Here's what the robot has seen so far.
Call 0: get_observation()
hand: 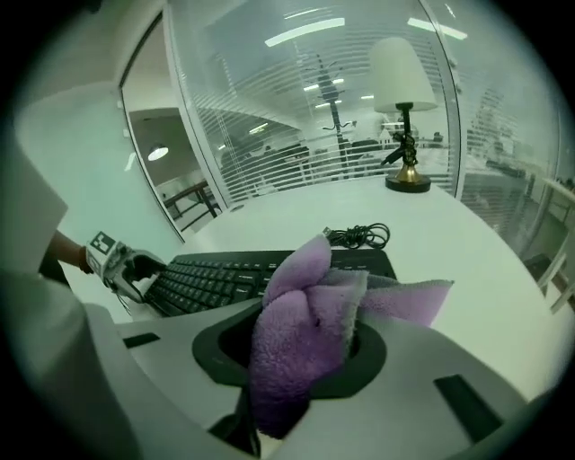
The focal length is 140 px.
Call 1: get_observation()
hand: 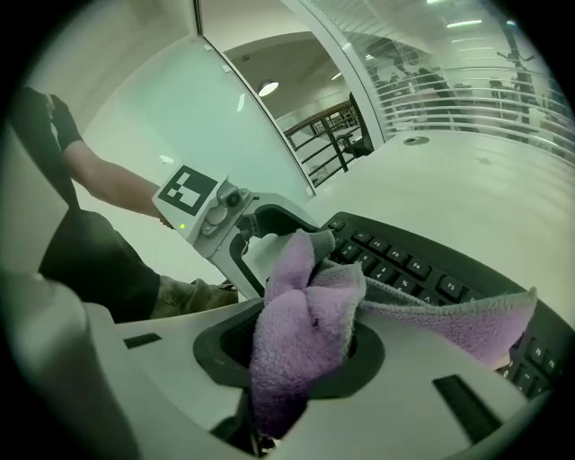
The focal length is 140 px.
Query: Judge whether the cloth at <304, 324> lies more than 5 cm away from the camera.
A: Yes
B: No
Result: A
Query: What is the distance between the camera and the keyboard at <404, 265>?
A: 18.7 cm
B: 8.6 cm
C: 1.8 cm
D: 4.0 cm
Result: B
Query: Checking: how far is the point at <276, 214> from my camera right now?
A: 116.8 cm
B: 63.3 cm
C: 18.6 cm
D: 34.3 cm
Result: C
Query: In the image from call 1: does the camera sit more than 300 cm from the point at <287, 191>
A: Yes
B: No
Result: B
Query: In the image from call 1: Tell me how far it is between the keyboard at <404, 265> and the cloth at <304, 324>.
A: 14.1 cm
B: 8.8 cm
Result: B
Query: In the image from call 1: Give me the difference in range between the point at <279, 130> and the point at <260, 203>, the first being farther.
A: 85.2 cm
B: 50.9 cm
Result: A
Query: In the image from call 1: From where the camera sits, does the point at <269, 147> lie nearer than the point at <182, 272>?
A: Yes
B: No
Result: A
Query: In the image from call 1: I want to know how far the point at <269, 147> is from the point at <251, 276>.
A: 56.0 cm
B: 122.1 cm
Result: B
